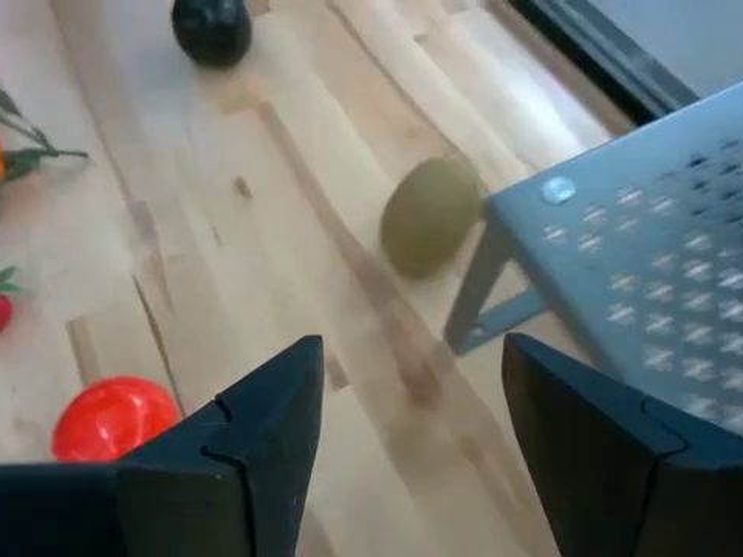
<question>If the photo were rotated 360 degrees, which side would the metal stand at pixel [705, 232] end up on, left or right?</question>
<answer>Right.</answer>
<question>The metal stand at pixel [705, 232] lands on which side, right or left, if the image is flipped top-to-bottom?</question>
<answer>Right.</answer>
